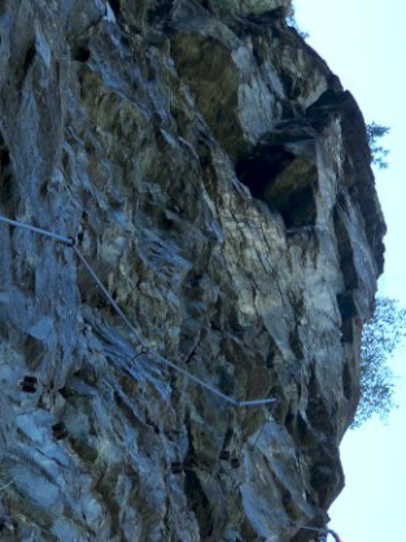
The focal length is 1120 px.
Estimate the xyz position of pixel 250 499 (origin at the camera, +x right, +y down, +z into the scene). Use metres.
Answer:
(0.59, 2.83, 13.73)

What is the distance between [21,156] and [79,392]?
2.14 meters

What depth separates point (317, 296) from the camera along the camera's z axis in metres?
16.5

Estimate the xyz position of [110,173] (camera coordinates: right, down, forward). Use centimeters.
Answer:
(-100, -106, 1236)

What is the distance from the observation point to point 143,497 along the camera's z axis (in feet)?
33.3

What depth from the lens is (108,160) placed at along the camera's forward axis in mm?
12406

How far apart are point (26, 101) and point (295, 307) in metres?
6.65

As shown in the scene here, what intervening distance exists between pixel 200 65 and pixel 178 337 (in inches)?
183

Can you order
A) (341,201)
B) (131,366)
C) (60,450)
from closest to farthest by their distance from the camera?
(60,450), (131,366), (341,201)

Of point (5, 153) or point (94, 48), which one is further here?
point (94, 48)

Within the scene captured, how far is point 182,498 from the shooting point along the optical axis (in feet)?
38.0

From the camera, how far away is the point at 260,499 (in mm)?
13979

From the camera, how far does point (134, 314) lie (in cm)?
1190

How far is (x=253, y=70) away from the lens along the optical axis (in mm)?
16663

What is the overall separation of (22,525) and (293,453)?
23.8 feet

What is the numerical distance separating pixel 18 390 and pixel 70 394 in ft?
3.09

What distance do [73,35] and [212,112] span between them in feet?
12.8

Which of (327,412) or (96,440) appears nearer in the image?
(96,440)

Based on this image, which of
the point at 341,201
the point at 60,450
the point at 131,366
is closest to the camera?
the point at 60,450

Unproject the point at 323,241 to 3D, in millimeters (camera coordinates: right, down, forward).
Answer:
(1801, -432, 16839)

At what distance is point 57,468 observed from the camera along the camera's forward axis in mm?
9186

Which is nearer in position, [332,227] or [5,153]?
[5,153]

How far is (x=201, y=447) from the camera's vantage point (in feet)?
40.8
